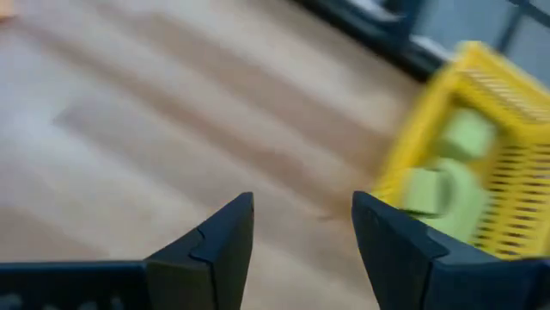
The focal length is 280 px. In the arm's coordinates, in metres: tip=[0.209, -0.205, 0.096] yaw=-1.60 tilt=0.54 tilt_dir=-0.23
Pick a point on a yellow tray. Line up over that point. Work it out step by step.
Yellow tray: at (507, 180)
Going straight down, the gripper lands at: (276, 204)
Error right in the image ≈ 0.194 m
Error up in the image ≈ 0.021 m
Image right, in the arm's axes = (cos(yaw), sin(yaw)) = (cos(-1.60), sin(-1.60)) = (-0.029, -1.000)
Image up, in the arm's axes = (-sin(yaw), cos(yaw)) = (1.000, -0.029)
Move = error right × image right + error up × image up = 0.194 × (-0.029, -1.000) + 0.021 × (1.000, -0.029) = (0.015, -0.195) m
Target = tip + move = (0.209, -0.205) + (0.015, -0.195) = (0.224, -0.400) m
Length of the move = √(0.015² + (-0.195)²) = 0.196 m
Lined up before the move (within 0.02 m)? 0.196 ≥ 0.02, so no
